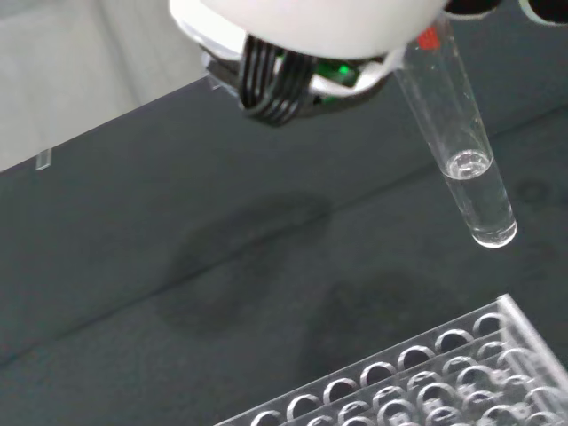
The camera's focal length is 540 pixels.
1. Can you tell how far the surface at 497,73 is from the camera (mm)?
That's 553mm.
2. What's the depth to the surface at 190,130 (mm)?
Estimated at 659mm.
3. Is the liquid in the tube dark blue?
No, the liquid in the tube is clear and colourless.
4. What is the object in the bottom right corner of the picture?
A clear plastic test tube rack
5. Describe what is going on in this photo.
A mostly white robotic gripper at the top holds a clear test tube partly filled with colourless liquid. Below it, a transparent rack with rows of round holes sits on a dark surface. A pale grey area is visible in the upper left.
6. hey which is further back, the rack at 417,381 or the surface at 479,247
The surface at 479,247 sits farther back.
